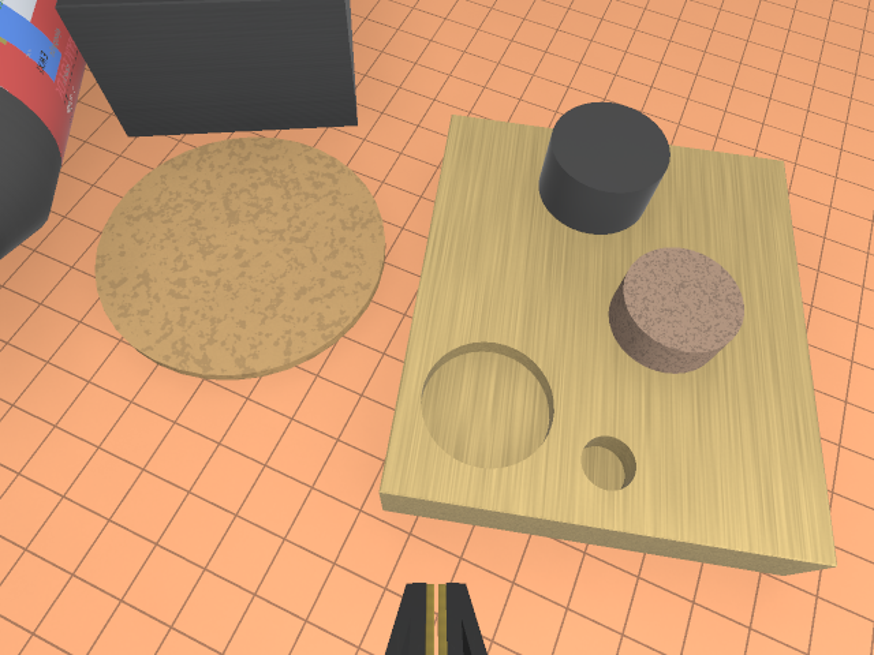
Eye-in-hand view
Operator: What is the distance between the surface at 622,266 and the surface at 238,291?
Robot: about 12.1 cm
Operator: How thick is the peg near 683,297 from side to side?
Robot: about 3.2 cm
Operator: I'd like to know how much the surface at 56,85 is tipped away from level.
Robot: about 87°
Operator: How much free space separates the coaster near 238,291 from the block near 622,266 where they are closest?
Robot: about 1.5 cm
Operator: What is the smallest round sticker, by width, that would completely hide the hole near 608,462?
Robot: about 1.4 cm
